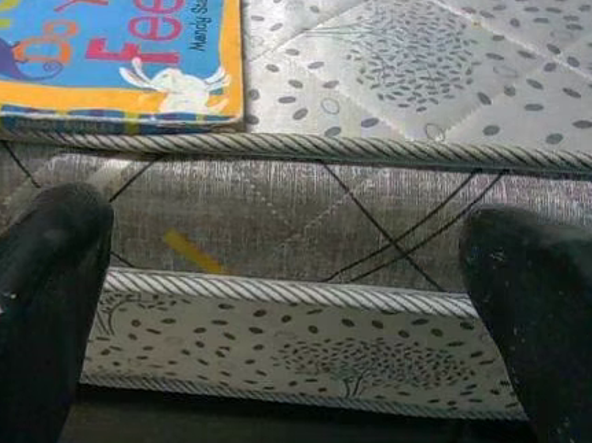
How distant is the point at 309,198 from the book near 47,17?
about 161 mm
What's the camera depth reading for the book near 47,17?
about 265 mm
distance the point at 147,237 and the point at 63,214
about 174 mm
Report the depth value at the point at 147,237.
about 251 mm
Distance, the point at 585,92 to the point at 547,155?
about 53 mm
Guess how far the point at 585,92 is from the lens.
about 269 mm
I need to know if the point at 309,198 is closer than 400 mm to the camera.
yes
How much farther than the point at 40,265 is the point at 489,73 from the camera?
about 208 mm
